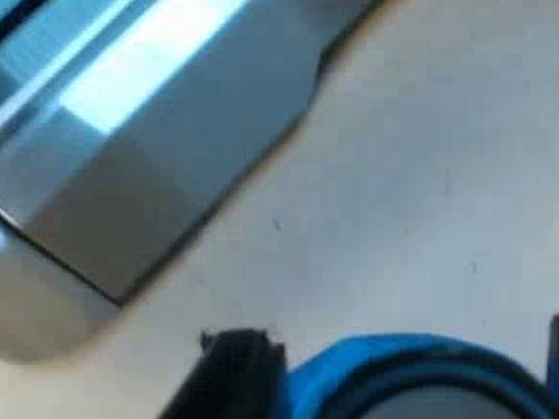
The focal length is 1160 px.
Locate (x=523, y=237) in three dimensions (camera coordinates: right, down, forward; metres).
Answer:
(0.052, 0.006, 0.243)

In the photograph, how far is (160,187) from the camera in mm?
228

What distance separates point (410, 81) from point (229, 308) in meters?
0.064

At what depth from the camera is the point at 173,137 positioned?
22.3cm

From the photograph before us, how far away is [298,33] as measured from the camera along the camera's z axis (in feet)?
0.754

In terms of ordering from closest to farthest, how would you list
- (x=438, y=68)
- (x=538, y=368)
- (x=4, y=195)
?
(x=4, y=195), (x=538, y=368), (x=438, y=68)

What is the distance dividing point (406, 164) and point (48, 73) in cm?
8.1

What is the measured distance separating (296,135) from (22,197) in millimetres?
73

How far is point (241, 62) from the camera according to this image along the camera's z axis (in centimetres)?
22.3

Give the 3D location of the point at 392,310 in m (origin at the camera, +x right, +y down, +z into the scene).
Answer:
(0.024, 0.021, 0.244)

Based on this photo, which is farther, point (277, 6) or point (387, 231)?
point (387, 231)

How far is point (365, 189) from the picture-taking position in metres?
0.254

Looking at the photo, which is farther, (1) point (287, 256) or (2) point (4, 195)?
(1) point (287, 256)

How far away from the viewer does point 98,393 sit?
0.252 metres

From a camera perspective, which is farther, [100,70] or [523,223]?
[523,223]

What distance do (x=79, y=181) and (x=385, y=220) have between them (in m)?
0.070

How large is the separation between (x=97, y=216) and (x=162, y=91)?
27 mm

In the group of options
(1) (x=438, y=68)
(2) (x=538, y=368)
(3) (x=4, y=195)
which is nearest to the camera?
(3) (x=4, y=195)

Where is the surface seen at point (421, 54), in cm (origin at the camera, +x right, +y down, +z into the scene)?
(3.2, -3.5, 26.2)

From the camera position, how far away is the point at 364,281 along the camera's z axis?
0.248 m

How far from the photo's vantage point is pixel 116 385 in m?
0.252

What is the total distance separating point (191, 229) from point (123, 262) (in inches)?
1.16

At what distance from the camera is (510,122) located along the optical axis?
0.827 feet
